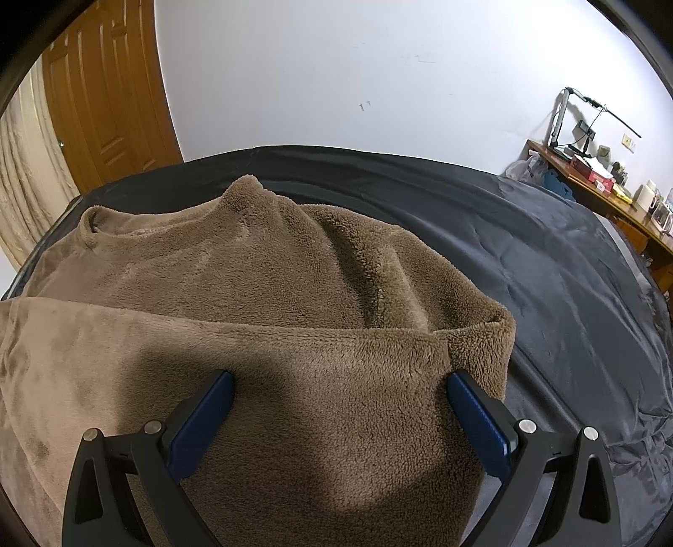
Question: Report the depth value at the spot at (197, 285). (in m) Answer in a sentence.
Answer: The camera sees the spot at (197, 285) at a depth of 0.140 meters.

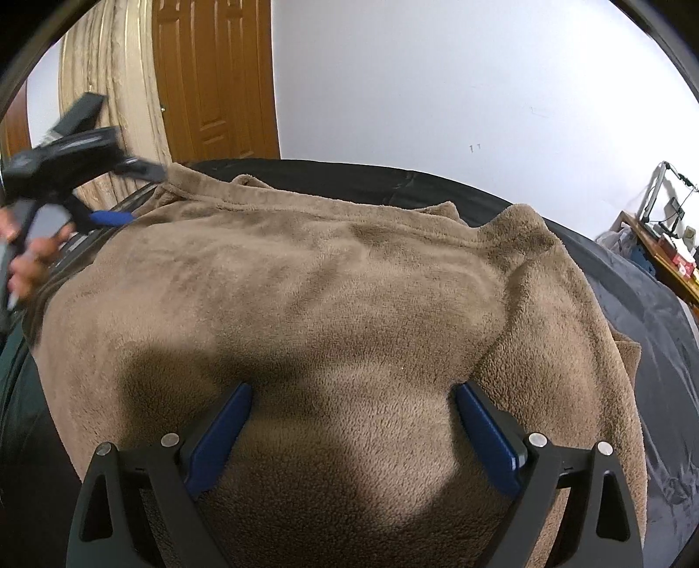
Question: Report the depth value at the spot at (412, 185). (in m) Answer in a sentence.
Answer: The camera sees the spot at (412, 185) at a depth of 0.321 meters.

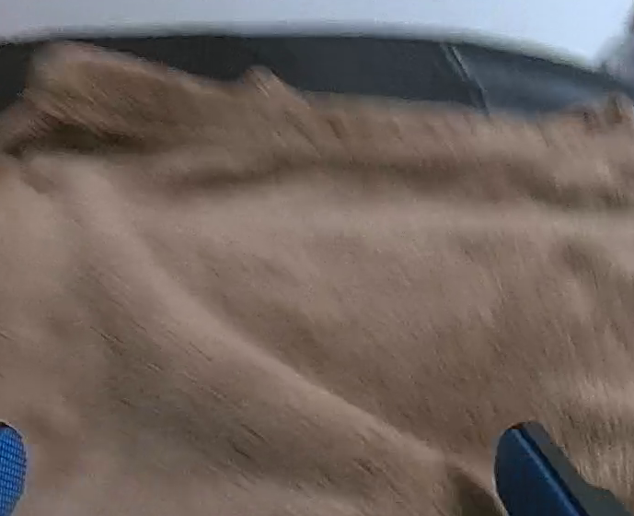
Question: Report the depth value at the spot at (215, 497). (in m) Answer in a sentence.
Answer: The camera sees the spot at (215, 497) at a depth of 0.102 meters.

